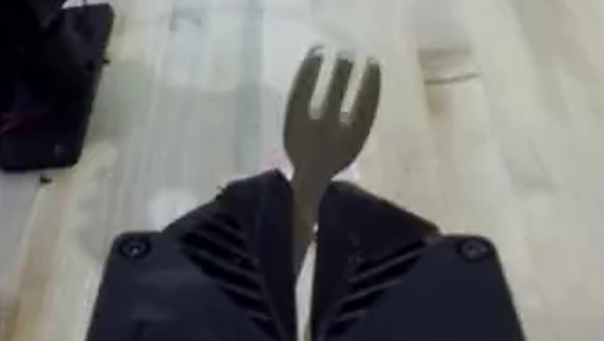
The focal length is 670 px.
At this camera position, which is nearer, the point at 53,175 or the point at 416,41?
the point at 53,175

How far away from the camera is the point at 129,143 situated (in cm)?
55.3

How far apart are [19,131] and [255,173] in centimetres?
21.0

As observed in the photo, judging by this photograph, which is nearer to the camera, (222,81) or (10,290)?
(10,290)

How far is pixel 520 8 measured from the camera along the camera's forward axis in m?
0.594

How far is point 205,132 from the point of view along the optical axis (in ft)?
1.803

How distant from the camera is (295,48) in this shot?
0.598m

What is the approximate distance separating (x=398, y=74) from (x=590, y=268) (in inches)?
8.64

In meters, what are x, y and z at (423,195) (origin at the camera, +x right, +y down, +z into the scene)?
(0.088, 0.018, 0.484)

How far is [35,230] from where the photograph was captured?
1.678ft

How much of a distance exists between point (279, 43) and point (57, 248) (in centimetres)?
26.0

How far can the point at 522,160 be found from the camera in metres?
0.493

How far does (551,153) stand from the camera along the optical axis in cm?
49.3

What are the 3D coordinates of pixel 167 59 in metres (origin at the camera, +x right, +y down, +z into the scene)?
(-0.124, -0.102, 0.611)

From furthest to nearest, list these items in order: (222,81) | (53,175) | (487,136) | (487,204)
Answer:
(222,81)
(53,175)
(487,136)
(487,204)

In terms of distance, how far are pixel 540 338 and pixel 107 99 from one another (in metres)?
0.399

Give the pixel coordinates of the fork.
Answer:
(323,127)

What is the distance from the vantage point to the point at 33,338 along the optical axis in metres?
0.455
